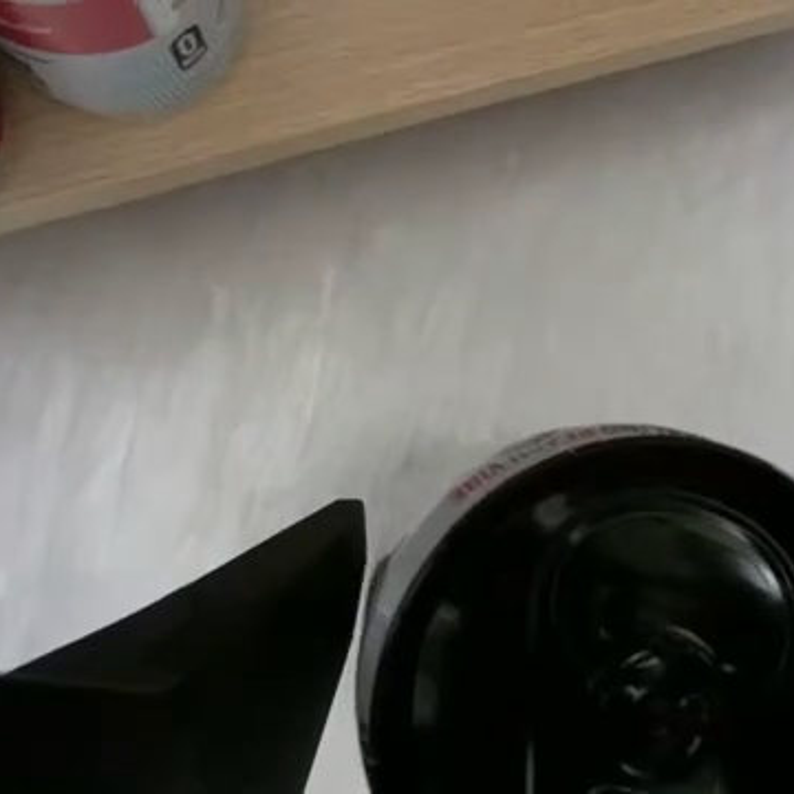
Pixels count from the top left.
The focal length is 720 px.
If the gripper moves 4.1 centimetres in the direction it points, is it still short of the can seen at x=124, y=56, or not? yes
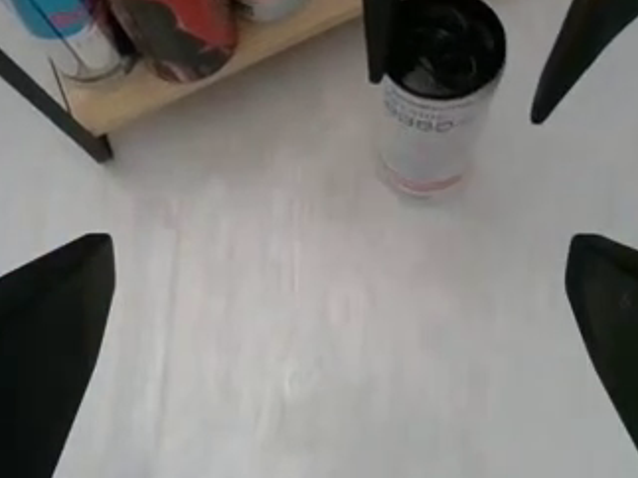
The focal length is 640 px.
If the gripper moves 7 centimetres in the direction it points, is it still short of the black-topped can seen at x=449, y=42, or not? yes
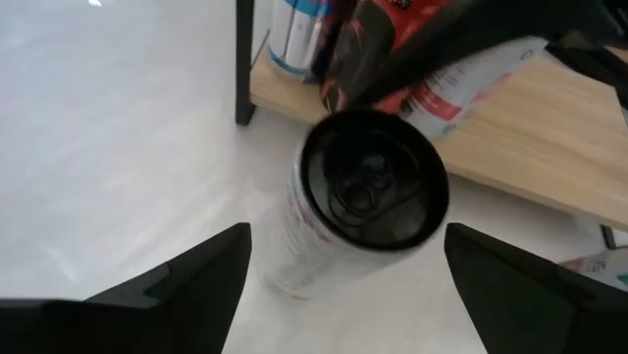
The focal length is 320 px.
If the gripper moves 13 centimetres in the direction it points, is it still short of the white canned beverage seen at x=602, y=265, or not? no
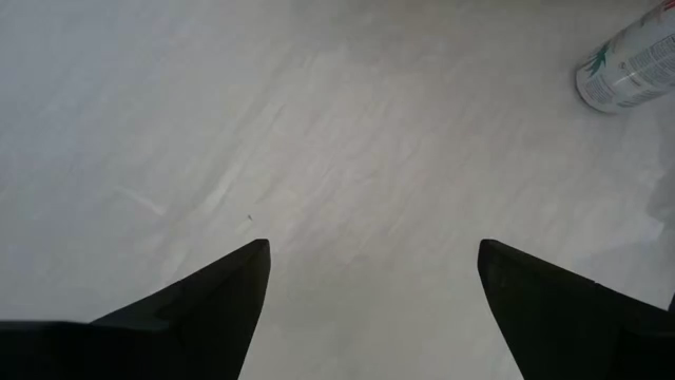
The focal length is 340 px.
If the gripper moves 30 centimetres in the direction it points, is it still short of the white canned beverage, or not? no
